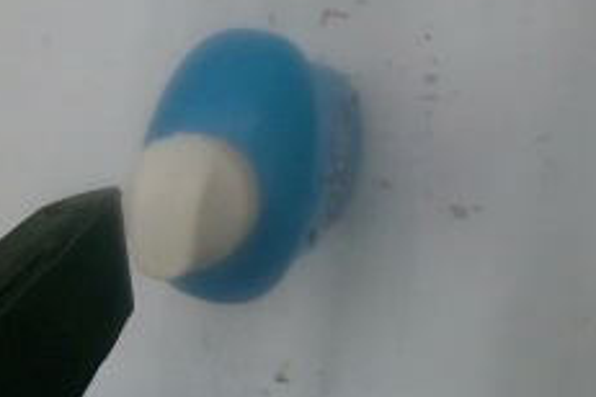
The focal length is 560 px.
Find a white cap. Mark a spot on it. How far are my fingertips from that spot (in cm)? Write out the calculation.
Where the fingertips would meet: at (368, 210), depth ≈ 11.4 cm
White cap: at (192, 192), depth ≈ 12.7 cm
Forward = object depth - fingertip depth = 12.7 - 11.4 = 1.3 cm
Right of the fingertips ≈ -3.8 cm
Down from the fingertips ≈ -0.3 cm
Distance = √(forward² + right² + down²) = √(1.3² + (-3.8)² + (-0.3)²) = 4.0 cm
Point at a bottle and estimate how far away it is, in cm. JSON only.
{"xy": [246, 168], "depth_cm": 14.0}
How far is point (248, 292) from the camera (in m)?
0.16
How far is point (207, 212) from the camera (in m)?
0.13
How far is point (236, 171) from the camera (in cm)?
13.4
